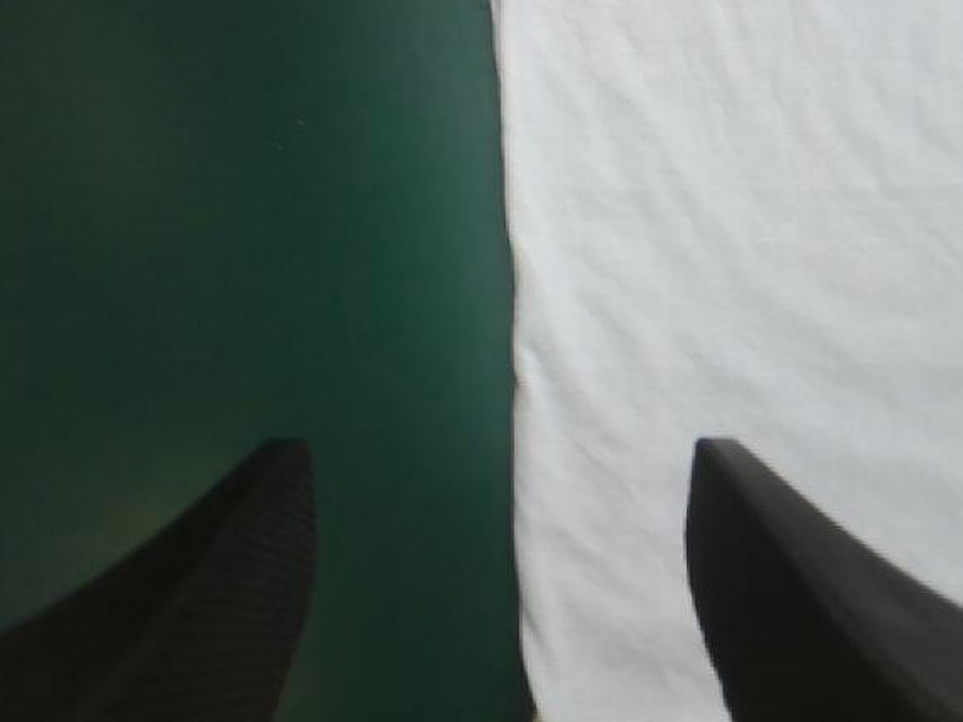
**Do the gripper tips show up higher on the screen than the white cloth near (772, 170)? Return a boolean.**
False.

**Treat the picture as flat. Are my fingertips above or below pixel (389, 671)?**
The fingertips appear above pixel (389, 671) in the picture.

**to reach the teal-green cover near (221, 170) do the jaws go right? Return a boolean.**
false

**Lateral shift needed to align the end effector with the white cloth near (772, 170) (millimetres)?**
For the white cloth near (772, 170): 103 mm to the right.

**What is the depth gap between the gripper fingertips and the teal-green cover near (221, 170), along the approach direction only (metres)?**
The teal-green cover near (221, 170) is 0.220 m ahead.

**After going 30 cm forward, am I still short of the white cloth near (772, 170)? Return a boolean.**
false

